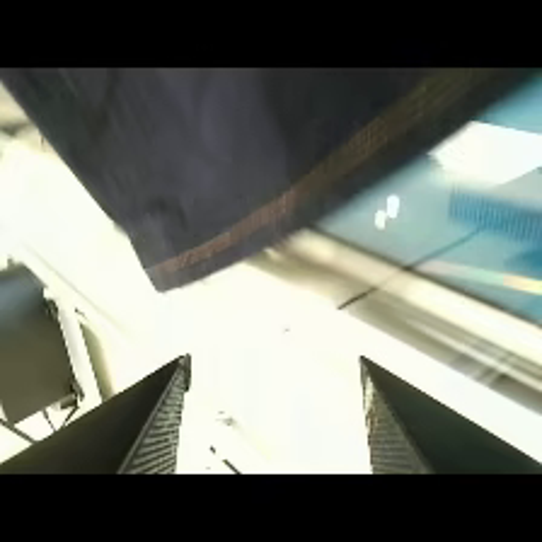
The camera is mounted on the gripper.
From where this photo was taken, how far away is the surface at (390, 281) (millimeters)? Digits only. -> 181
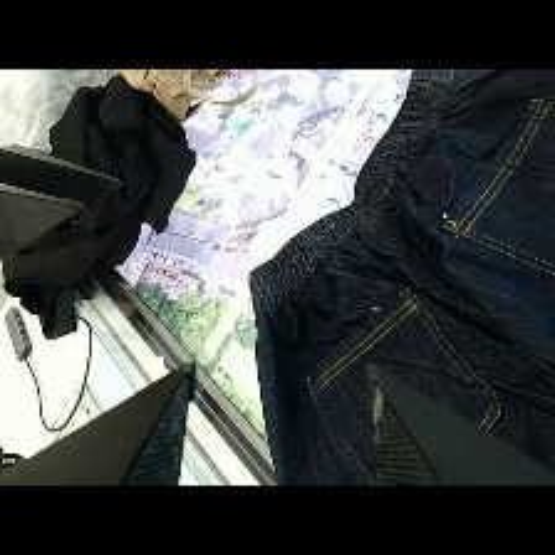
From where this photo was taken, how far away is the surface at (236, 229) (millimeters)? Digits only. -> 632
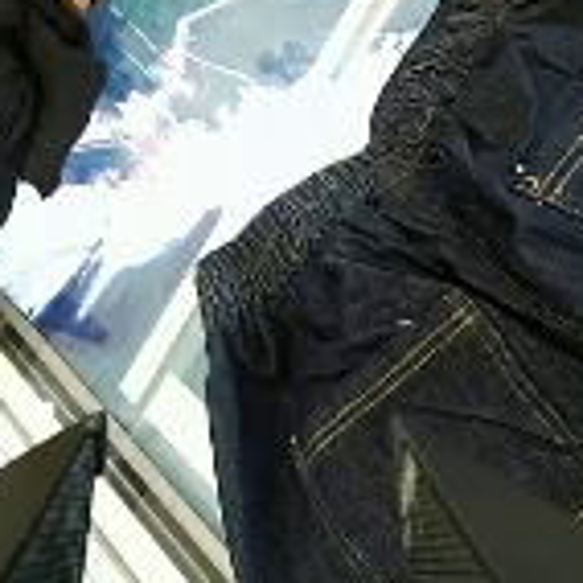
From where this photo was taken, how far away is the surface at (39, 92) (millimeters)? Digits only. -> 731
